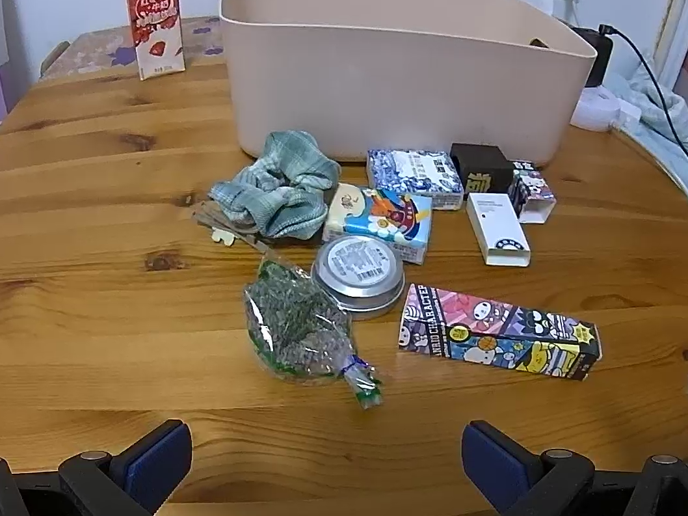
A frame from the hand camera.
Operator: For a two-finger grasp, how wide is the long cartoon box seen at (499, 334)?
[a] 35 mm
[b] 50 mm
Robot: a
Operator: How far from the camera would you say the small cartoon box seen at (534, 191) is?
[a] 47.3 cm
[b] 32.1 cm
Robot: b
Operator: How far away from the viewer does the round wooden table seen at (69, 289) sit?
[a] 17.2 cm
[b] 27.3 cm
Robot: b
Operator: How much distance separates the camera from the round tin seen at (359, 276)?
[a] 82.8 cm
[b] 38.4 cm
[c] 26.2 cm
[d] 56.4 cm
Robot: c
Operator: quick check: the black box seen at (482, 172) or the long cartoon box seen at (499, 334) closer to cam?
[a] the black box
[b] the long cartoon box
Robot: b
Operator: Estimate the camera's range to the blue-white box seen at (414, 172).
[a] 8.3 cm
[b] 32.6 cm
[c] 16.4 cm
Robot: b
